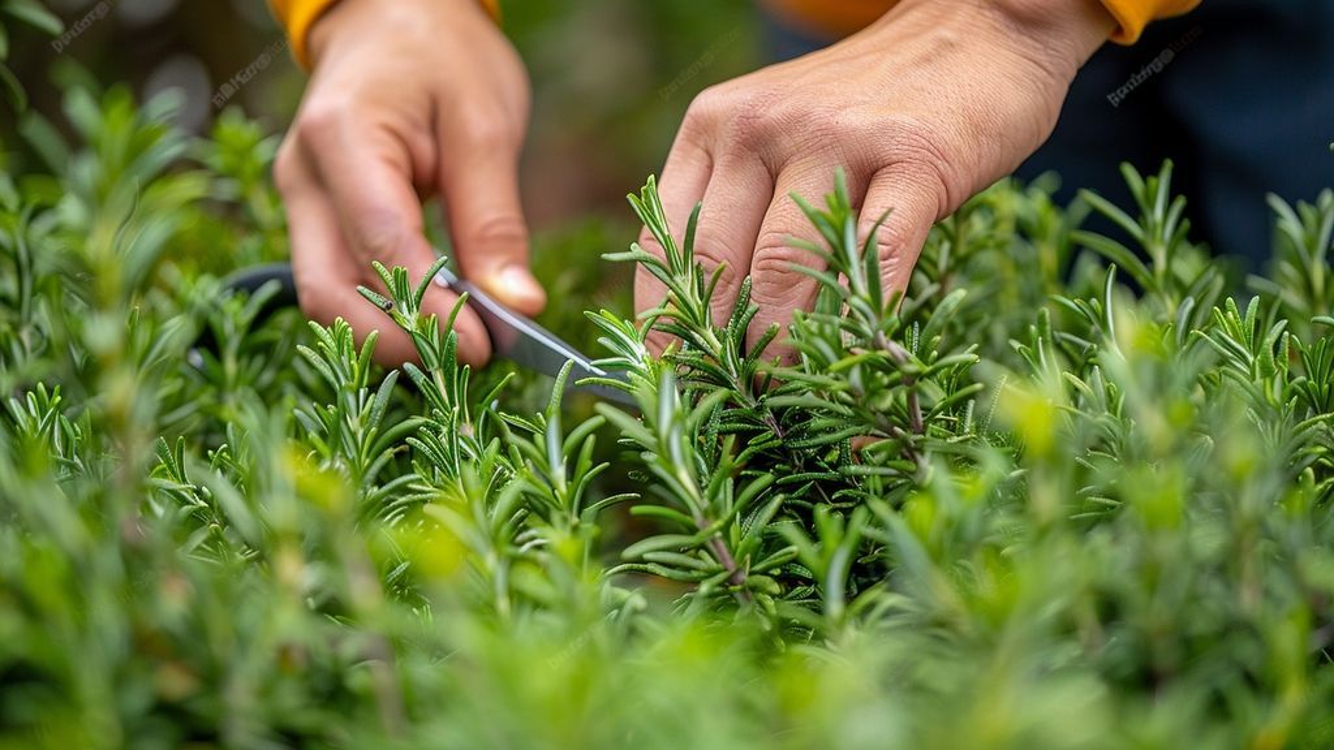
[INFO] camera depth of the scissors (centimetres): 63
